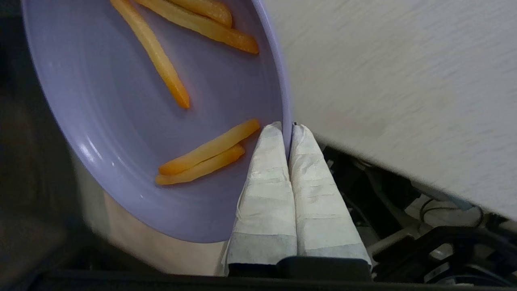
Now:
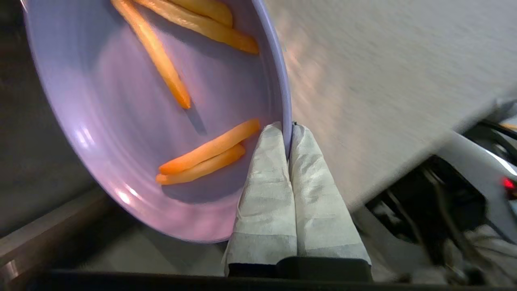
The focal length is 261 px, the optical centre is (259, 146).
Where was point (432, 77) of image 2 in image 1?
hidden
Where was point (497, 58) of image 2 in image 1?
hidden
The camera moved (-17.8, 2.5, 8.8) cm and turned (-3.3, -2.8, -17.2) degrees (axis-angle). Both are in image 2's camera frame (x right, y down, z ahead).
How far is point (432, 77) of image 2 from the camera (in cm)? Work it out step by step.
In image 1: hidden, so can't triangulate
Estimated depth ≈ 21.5 cm
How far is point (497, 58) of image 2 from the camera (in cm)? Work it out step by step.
In image 1: hidden, so can't triangulate
Estimated depth ≈ 19.1 cm
